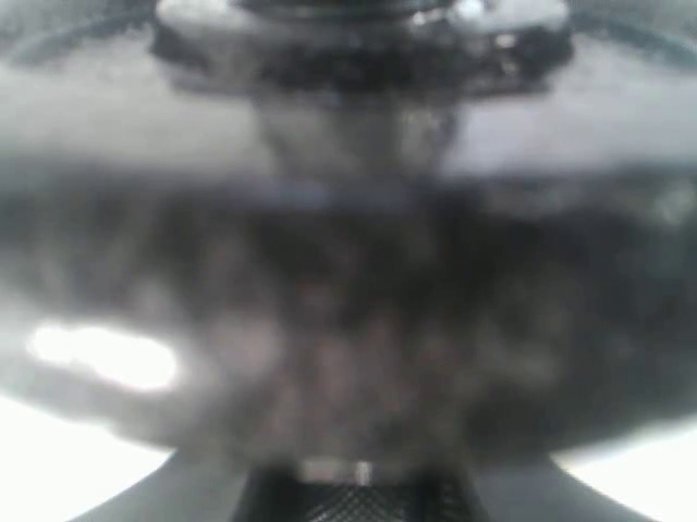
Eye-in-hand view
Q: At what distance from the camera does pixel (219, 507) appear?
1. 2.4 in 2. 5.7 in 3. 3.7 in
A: 1. 2.4 in
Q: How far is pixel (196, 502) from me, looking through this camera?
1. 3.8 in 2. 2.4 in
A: 2. 2.4 in
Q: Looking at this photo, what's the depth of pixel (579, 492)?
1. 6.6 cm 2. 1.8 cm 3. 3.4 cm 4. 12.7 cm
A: 1. 6.6 cm
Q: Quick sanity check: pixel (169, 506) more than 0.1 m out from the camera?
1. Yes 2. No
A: 2. No
